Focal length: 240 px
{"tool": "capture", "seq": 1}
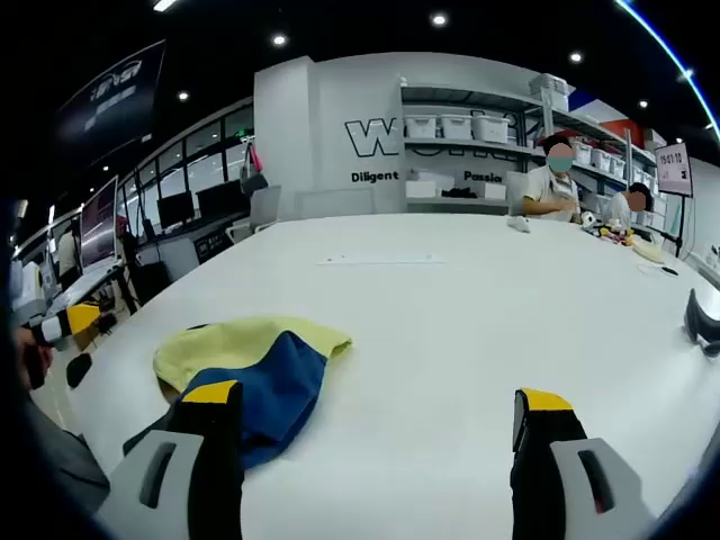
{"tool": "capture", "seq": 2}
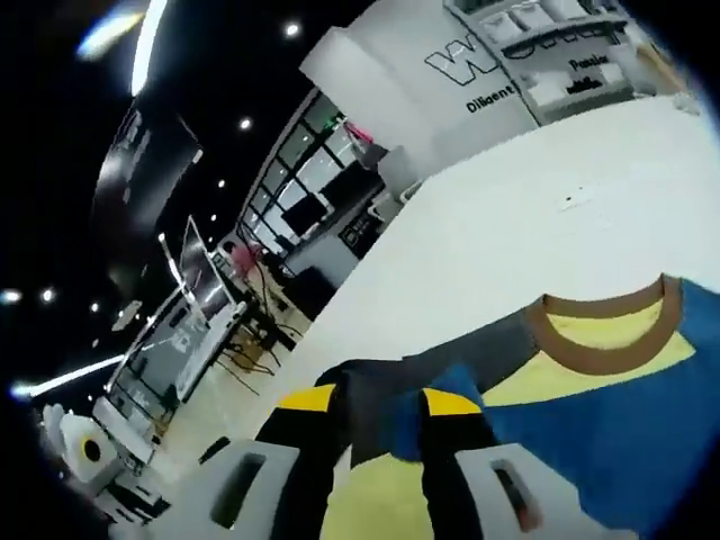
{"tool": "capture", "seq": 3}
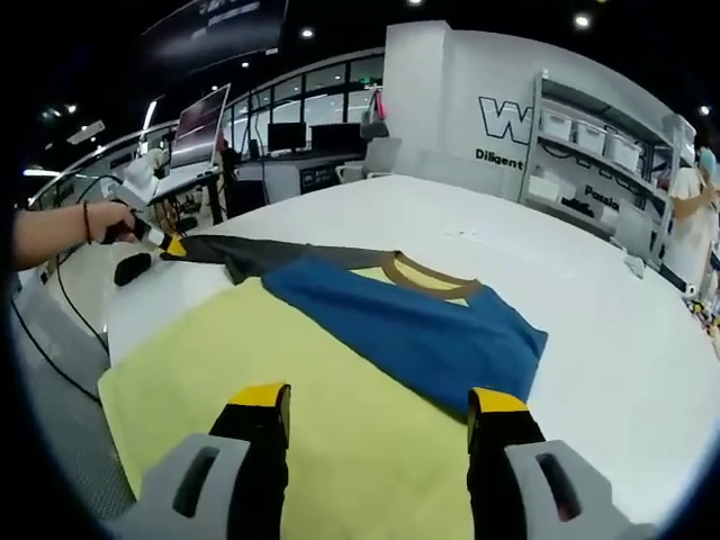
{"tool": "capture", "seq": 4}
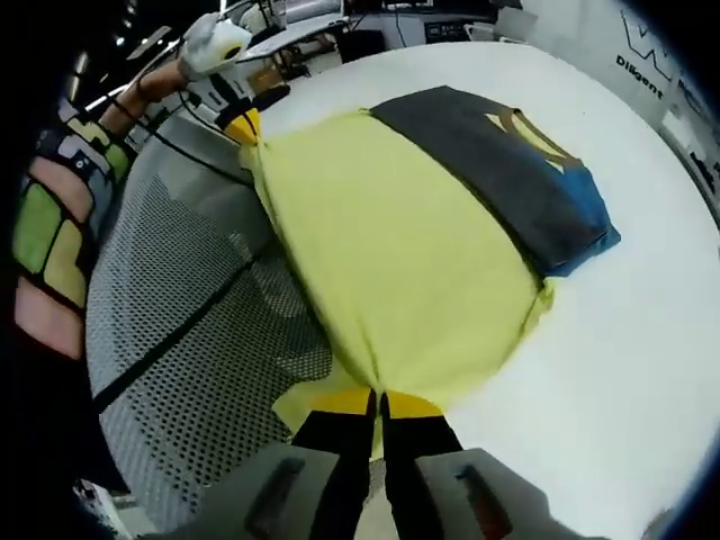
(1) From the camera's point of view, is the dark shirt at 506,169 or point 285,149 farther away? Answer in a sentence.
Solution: Point 285,149 is the farther one.
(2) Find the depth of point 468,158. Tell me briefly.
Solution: 0.22 m.
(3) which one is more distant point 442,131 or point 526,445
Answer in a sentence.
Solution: I'd go with point 442,131.
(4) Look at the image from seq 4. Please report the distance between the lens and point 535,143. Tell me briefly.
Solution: Depth: 0.21 m.
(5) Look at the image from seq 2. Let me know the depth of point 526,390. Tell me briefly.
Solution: Roughly 0.13 m from the viewpoint.
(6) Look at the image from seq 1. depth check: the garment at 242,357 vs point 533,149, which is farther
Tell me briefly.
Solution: Point 533,149.
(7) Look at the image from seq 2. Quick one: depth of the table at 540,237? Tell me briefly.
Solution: Maybe 0.23 m.
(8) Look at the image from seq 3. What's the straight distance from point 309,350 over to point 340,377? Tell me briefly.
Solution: About 0.04 m.
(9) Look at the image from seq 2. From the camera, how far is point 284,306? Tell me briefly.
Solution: Roughly 3.52 m from the viewpoint.
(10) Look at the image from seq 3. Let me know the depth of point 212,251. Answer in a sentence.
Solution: It's about 0.34 m away.
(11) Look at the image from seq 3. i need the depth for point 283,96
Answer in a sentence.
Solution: Its depth is about 3.19 m.
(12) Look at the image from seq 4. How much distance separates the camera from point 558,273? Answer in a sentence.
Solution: Its depth is about 0.16 m.
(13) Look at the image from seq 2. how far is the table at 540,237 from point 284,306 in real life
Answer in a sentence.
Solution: The distance is about 3.70 m.
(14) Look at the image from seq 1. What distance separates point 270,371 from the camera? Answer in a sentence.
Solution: The depth is 0.20 m.
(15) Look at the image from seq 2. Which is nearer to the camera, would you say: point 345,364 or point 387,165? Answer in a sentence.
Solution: Point 345,364 is closer.
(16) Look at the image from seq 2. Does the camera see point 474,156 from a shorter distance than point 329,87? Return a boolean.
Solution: True
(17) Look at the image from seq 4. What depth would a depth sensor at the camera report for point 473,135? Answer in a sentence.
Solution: It's roughly 0.23 m from the lens.
